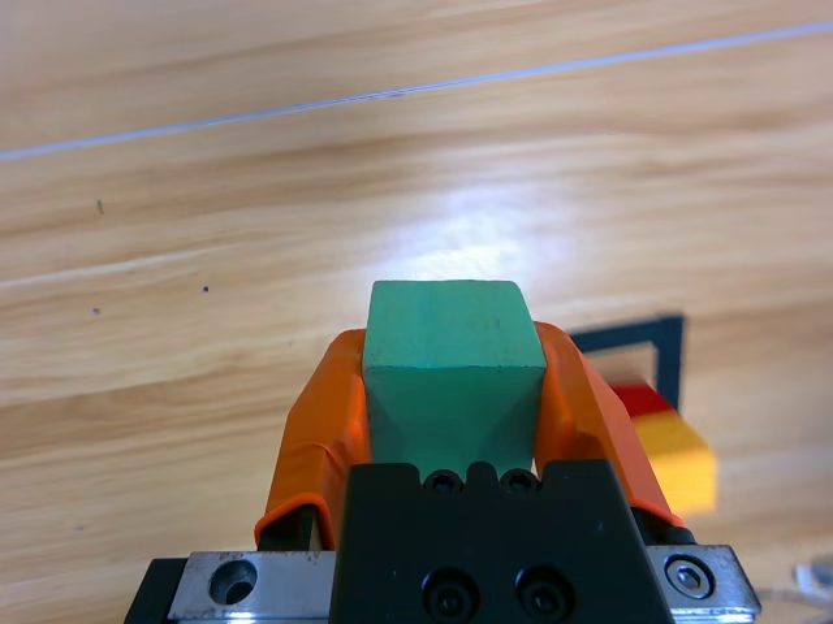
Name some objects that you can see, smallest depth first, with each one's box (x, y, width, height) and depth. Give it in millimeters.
yellow block: [634, 411, 83, 105], 271 mm
red block: [610, 382, 63, 37], 326 mm
dark blue square frame: [569, 315, 116, 96], 331 mm

